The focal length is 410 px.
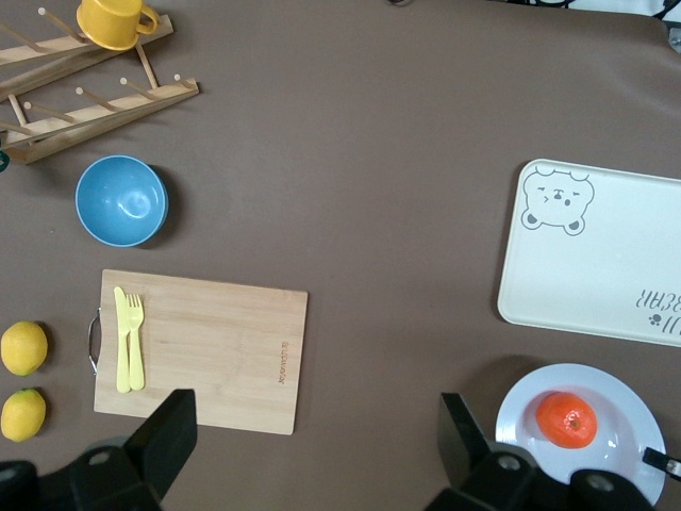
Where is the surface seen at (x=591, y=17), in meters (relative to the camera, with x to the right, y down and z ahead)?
(0.384, -0.377, 0.635)

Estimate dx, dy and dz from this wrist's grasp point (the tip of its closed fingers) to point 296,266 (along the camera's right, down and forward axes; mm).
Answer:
(-66, -52, 501)

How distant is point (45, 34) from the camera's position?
2.095 ft

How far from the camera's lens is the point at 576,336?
0.677 metres

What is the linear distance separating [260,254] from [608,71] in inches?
24.42

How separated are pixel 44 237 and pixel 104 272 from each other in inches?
4.53

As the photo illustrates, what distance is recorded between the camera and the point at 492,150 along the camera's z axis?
65.1cm

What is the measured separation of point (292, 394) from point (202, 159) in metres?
0.404

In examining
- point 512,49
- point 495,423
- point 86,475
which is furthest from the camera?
point 495,423

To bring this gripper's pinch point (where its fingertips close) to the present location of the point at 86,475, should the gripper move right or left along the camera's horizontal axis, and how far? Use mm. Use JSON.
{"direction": "left", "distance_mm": 51}

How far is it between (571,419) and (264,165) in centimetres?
61.7

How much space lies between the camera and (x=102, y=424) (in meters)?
0.684

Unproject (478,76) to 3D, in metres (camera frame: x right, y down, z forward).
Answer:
(0.211, -0.288, 0.642)

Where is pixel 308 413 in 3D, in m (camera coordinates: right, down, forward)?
(-0.059, 0.255, 0.683)

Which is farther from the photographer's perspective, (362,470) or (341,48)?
(362,470)

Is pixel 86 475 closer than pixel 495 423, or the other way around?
pixel 86 475

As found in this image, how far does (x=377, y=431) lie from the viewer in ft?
2.253

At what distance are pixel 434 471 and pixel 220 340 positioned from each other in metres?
0.420

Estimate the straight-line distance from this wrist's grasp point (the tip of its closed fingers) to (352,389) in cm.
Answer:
53.9

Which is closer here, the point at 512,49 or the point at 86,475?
the point at 86,475

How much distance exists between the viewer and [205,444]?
68.7cm

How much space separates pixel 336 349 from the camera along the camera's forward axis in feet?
2.217

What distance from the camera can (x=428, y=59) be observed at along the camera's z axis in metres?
0.640

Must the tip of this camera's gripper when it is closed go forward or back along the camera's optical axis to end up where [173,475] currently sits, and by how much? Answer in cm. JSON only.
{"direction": "back", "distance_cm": 3.2}

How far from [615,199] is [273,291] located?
565 mm

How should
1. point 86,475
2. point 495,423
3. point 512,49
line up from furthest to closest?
1. point 495,423
2. point 512,49
3. point 86,475

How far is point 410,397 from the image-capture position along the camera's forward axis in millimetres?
683
